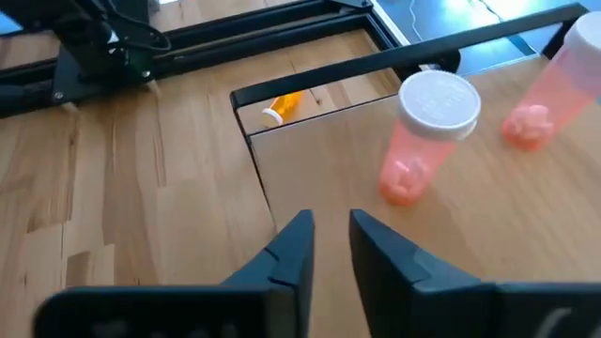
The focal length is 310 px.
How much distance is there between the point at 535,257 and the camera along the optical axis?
133mm

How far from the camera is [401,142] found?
0.115m

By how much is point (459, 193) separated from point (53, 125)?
458 millimetres

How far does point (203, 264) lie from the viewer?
0.285 metres

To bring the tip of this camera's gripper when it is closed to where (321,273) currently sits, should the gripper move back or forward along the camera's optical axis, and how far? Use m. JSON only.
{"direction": "forward", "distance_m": 0.023}

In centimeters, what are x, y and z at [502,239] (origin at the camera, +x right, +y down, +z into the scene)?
(8.9, 3.2, 13.8)

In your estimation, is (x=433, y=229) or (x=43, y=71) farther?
(x=43, y=71)

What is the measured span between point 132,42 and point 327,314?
1.357 feet

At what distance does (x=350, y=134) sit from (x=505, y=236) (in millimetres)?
89

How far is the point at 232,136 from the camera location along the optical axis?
14.12 inches

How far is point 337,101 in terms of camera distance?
0.380m

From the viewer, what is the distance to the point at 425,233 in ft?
0.461

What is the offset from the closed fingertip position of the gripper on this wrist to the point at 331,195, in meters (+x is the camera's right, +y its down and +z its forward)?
(0.002, -0.006, 0.043)

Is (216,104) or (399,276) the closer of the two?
(399,276)

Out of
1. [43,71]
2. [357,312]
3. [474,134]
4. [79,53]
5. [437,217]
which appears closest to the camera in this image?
[357,312]

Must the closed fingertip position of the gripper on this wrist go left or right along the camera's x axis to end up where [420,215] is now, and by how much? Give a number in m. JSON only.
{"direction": "right", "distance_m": 0.043}

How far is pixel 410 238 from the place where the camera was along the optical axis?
0.140 meters

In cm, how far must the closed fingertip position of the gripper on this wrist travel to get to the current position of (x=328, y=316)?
4.4

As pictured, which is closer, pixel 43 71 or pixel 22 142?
pixel 22 142

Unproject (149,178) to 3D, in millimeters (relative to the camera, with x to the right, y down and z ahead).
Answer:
(-172, 10, 333)

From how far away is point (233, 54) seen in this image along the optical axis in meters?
0.421

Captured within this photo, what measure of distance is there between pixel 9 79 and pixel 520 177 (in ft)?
1.874

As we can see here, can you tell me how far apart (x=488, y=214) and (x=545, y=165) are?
4.5 cm

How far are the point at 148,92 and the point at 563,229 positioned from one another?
43.7 centimetres

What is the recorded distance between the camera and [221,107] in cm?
38.3

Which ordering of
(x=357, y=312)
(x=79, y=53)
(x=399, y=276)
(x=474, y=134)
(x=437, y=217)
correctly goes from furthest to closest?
(x=79, y=53) → (x=474, y=134) → (x=437, y=217) → (x=357, y=312) → (x=399, y=276)

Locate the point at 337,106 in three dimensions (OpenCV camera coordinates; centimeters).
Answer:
(3.8, -7.8, 37.6)
